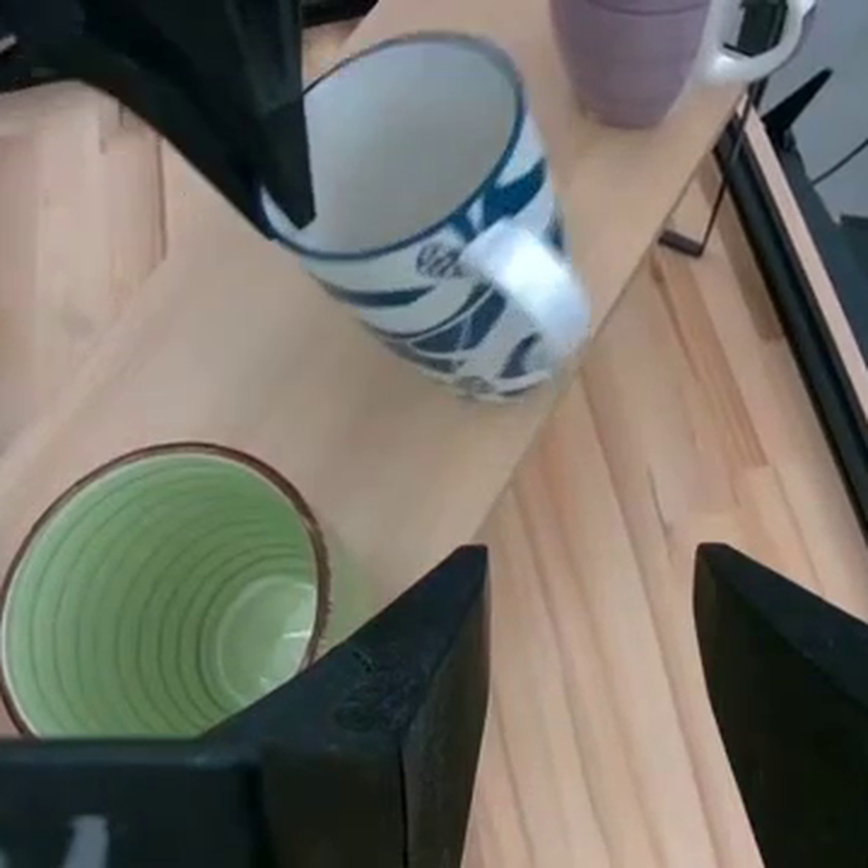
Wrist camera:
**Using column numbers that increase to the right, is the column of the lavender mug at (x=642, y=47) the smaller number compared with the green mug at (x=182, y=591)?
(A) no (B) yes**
A

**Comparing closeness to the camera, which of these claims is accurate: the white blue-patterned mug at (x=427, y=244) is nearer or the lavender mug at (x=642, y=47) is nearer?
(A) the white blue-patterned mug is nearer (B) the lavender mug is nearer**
A

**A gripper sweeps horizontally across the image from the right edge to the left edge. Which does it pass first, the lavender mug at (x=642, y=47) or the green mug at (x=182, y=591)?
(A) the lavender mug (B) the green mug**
A

